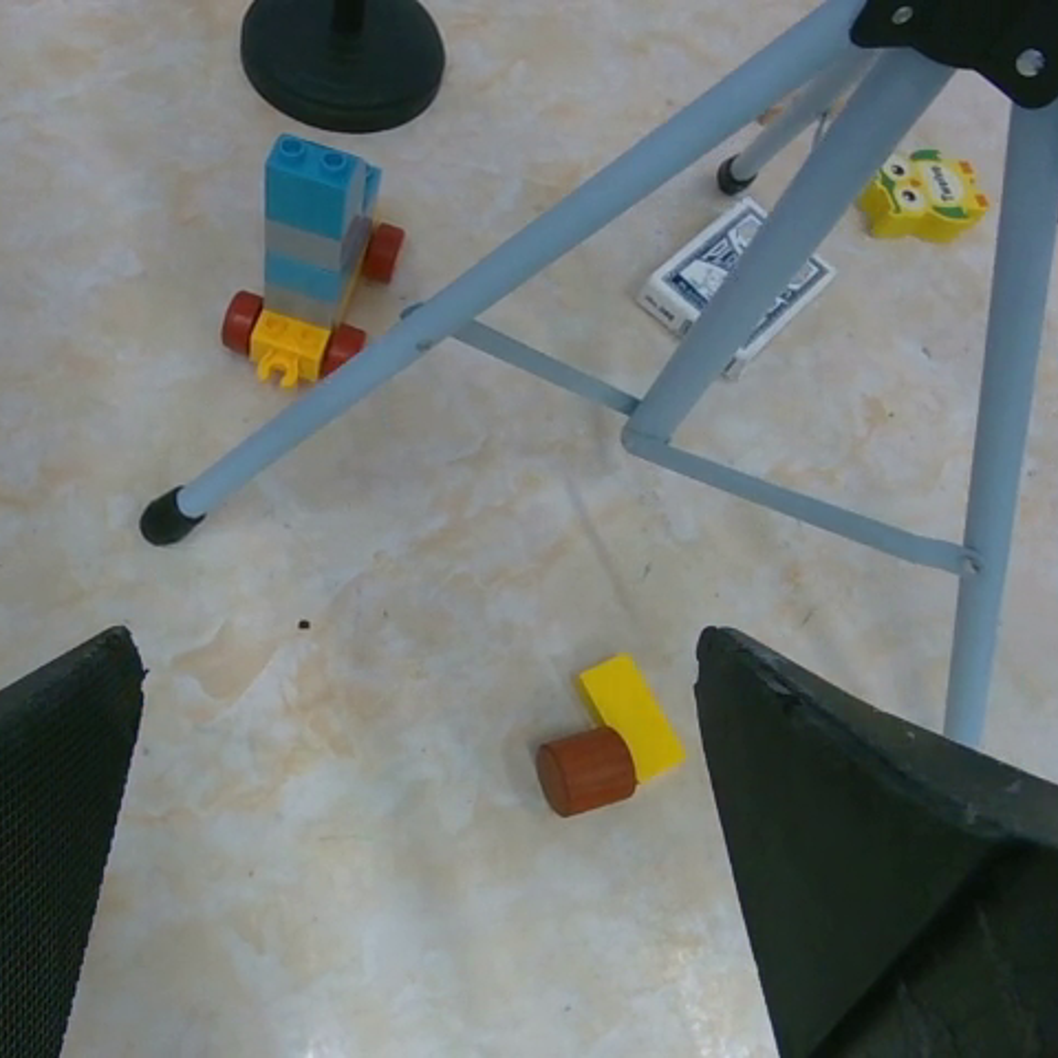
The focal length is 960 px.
Q1. In Hebrew reading order, which of the brown cylinder at (605, 750) or the blue-and-orange toy car would be read first? Return JSON.
A1. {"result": "the brown cylinder"}

Q2. If the photo were rotated 180 degrees, which side of the brown cylinder at (605, 750) would the blue-and-orange toy car be on, right or left? Return JSON.
A2. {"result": "right"}

